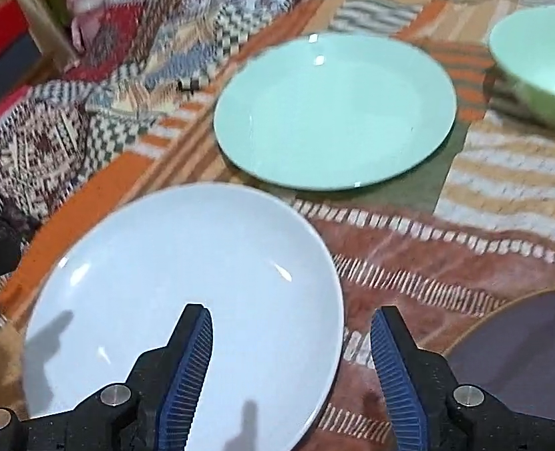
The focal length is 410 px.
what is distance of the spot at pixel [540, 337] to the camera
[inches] about 5.7 inches
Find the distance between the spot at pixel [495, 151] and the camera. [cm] about 22.9 centimetres
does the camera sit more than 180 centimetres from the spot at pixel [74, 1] no
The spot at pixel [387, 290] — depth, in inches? about 7.8 inches
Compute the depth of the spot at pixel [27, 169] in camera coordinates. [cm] about 57.3 centimetres
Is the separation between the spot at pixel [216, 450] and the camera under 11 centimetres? no
